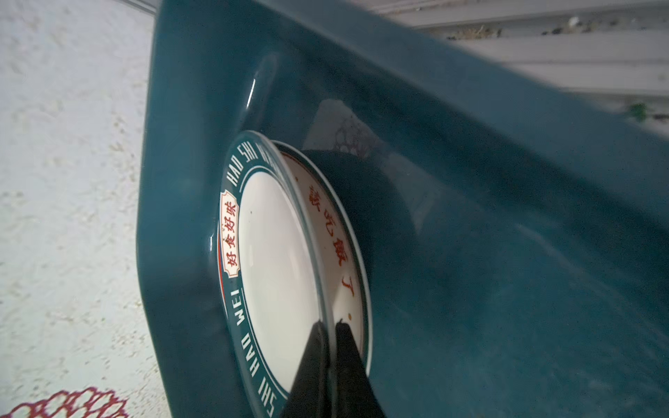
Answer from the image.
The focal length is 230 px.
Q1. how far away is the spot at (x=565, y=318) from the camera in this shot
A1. I'd estimate 8.0 cm.

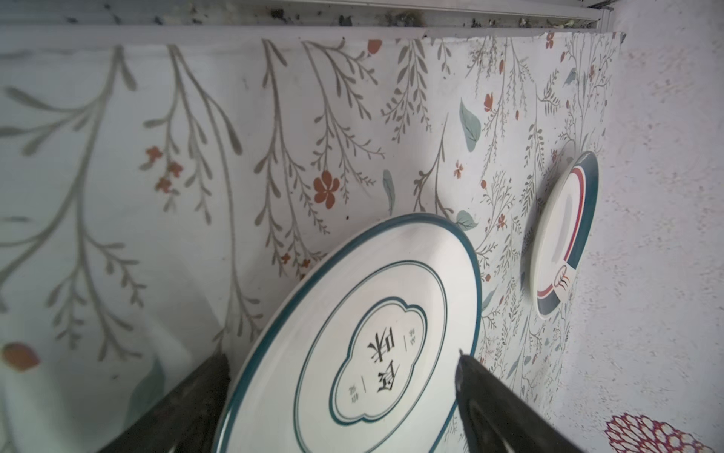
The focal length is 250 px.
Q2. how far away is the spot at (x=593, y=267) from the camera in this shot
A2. I'd estimate 46.2 cm.

